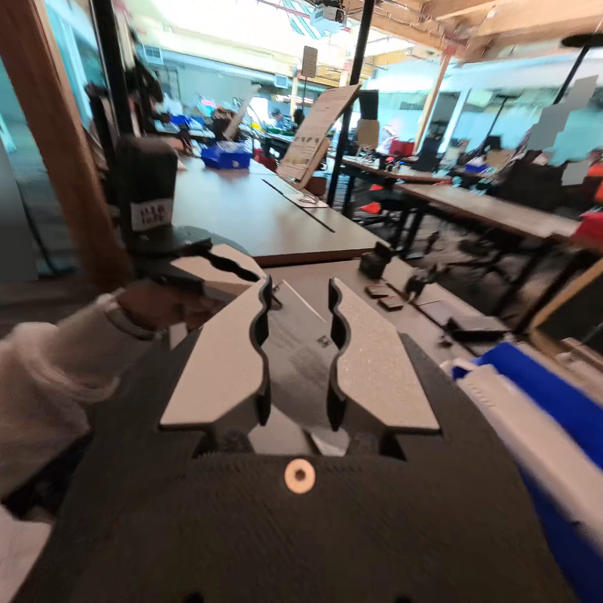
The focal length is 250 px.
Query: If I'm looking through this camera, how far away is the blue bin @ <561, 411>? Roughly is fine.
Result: roughly 38 cm
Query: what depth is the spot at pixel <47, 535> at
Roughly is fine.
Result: roughly 22 cm
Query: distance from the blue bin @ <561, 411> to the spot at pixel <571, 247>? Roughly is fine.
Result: roughly 446 cm
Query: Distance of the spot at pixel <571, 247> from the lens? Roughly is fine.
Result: roughly 336 cm
